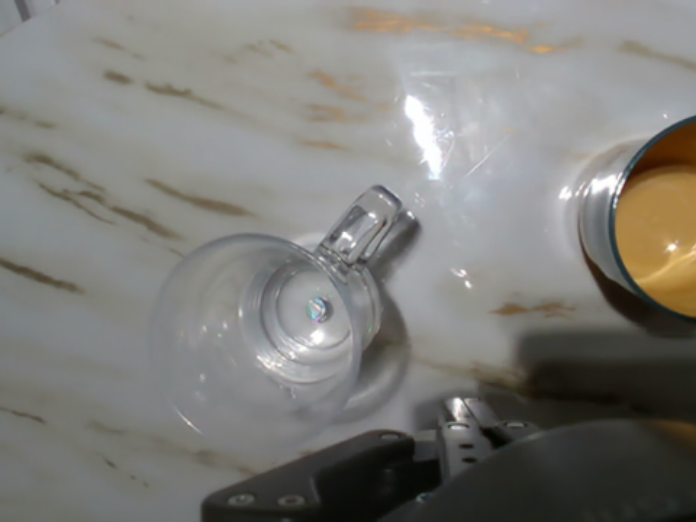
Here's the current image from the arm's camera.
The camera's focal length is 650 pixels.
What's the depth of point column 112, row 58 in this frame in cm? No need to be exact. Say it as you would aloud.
forty-one centimetres
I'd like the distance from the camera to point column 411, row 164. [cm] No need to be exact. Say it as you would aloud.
thirty-eight centimetres
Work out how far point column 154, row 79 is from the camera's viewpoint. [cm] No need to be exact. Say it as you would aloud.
forty-one centimetres
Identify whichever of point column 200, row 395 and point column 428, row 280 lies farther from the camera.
point column 428, row 280
